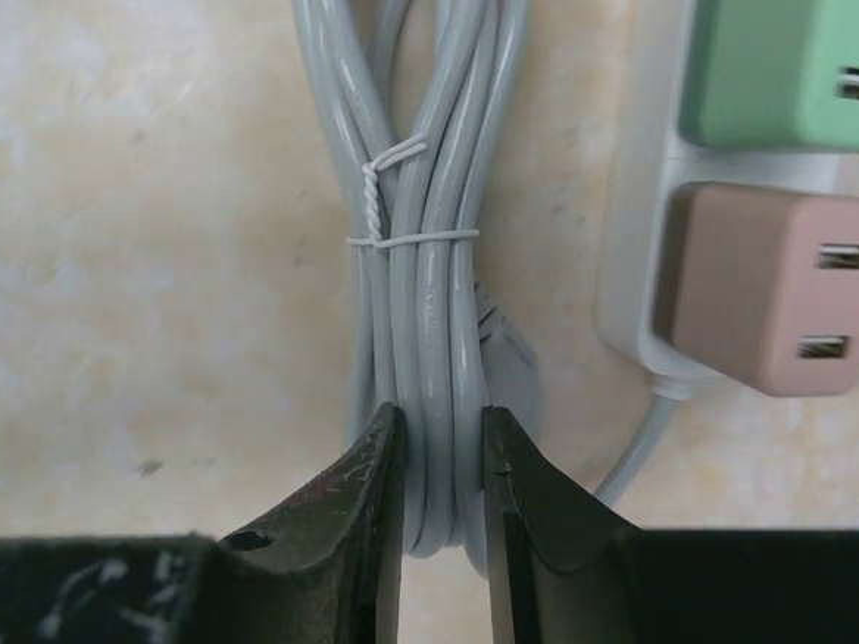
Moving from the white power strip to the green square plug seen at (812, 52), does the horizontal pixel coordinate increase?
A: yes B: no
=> A
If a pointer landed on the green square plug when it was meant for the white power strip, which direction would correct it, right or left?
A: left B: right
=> A
